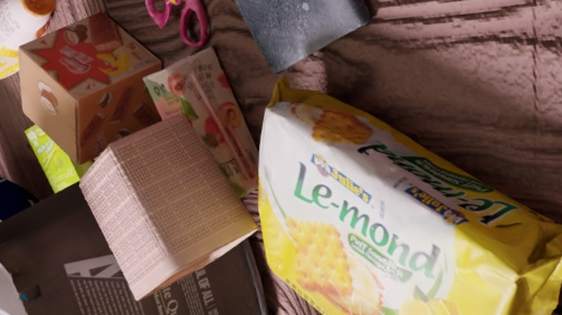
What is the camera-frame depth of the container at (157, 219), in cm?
81.0
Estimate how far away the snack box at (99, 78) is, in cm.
92.5
